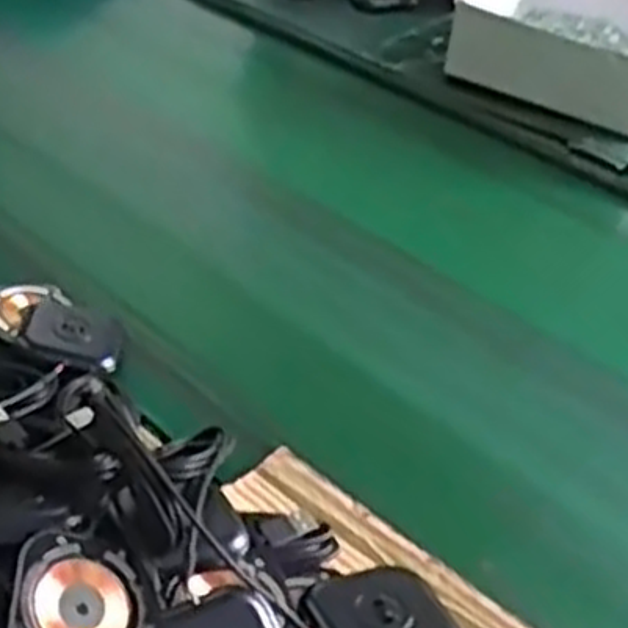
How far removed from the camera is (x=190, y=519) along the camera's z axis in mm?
465

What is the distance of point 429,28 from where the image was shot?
980mm

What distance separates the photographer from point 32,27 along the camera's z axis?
3.664 ft

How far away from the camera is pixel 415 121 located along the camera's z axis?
2.886ft

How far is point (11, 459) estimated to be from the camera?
0.504 meters

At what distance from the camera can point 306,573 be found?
0.500 meters

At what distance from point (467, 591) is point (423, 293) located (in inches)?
11.74

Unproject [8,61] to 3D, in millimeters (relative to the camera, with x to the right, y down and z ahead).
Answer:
(-316, -262, 1123)

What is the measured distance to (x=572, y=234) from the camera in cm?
80.3

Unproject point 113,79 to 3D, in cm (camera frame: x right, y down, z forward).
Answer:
(-19.9, -23.3, 108.6)

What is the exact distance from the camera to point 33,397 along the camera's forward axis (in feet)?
1.840

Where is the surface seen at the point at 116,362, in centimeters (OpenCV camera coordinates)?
(-11.1, 2.7, 61.5)

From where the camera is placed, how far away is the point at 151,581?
1.522ft
